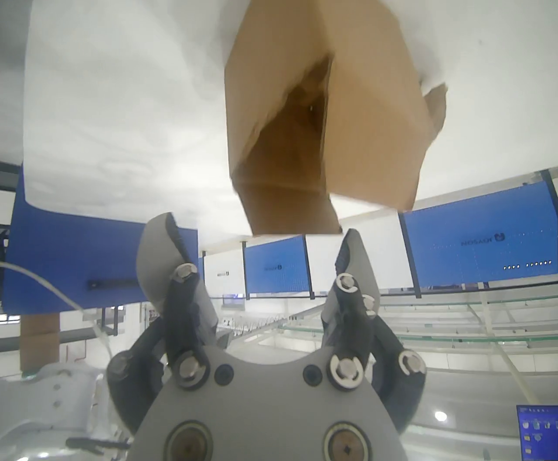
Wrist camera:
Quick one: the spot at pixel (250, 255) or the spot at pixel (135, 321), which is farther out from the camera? spot at pixel (135, 321)
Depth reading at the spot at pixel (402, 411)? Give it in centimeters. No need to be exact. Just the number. 6
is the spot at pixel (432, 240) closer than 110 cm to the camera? No
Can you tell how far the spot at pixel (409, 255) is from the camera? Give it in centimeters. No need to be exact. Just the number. 268
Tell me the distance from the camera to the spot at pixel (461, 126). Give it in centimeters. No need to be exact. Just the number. 22
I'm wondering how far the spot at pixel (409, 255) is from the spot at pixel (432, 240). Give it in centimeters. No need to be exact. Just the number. 34
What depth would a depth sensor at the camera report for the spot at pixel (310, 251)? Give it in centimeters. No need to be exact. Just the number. 332
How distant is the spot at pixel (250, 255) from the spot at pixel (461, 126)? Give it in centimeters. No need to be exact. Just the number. 383
